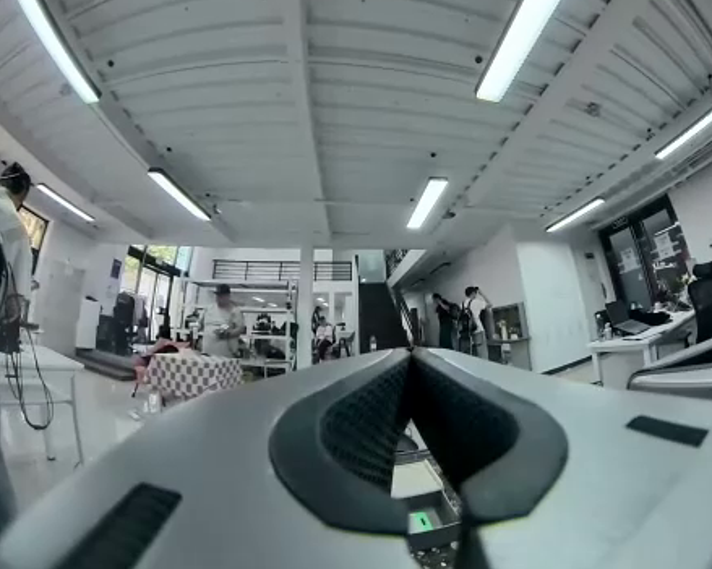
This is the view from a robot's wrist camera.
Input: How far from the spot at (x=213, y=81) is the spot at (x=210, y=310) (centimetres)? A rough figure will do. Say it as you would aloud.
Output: two hundred sixty-three centimetres
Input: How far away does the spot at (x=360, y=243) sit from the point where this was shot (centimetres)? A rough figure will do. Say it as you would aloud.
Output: four hundred fifty-five centimetres
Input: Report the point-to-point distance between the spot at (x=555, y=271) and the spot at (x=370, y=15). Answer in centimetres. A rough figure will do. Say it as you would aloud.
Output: four hundred seventy centimetres
